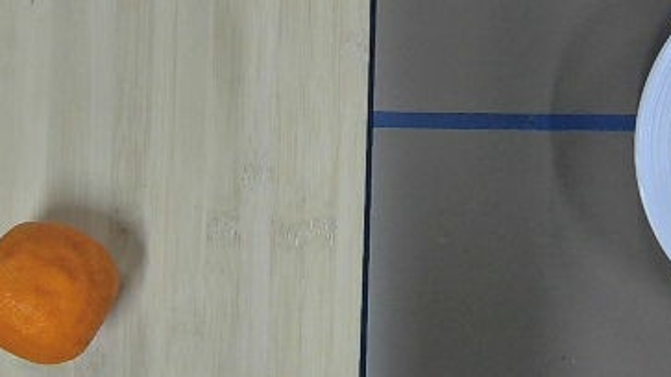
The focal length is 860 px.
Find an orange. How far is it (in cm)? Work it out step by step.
Position in the image: (47, 281)
Edges: (13, 351), (74, 229)
Span in the image = sqrt((74 - 13)^2 + (351 - 229)^2) = 136 px
Physical span ≈ 7.0 cm
Depth = focal length * physical span / span in the image = 860 * 7.0 / 136 = 44.3 cm
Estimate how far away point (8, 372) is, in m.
0.516
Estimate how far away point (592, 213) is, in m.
0.528
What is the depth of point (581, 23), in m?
0.523
